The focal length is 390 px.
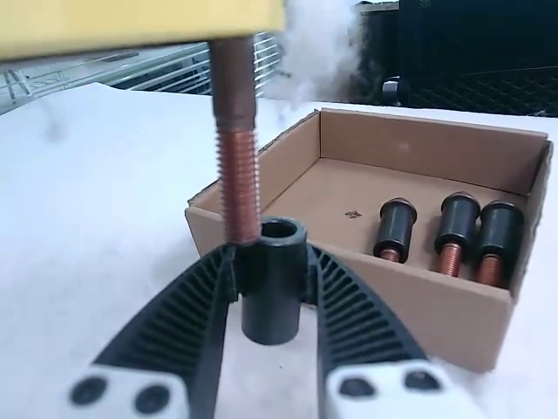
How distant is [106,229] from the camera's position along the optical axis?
32.0 cm

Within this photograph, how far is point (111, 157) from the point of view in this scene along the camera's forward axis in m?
0.474

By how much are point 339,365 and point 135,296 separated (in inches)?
7.42

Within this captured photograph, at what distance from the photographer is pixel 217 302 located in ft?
0.324

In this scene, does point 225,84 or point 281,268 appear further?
point 281,268

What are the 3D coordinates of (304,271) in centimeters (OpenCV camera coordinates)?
(0.5, 1.8, 11.8)

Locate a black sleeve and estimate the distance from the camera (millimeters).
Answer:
(274, 288), 114 millimeters

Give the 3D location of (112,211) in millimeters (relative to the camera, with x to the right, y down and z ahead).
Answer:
(-155, 2, 348)

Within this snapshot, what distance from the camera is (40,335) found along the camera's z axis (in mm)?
217

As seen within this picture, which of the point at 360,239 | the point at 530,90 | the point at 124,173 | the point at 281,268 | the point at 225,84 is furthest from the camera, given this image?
the point at 530,90

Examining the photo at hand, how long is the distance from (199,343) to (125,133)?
513 mm

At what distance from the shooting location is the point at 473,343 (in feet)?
0.486

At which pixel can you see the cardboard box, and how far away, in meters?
(471, 305), 0.141 meters

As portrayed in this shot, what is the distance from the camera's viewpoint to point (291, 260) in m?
0.113

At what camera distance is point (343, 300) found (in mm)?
98

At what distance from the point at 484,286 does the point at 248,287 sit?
3.28 inches

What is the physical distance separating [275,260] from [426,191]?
0.604 ft

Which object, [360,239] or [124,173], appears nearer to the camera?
[360,239]

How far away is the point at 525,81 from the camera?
0.603 metres
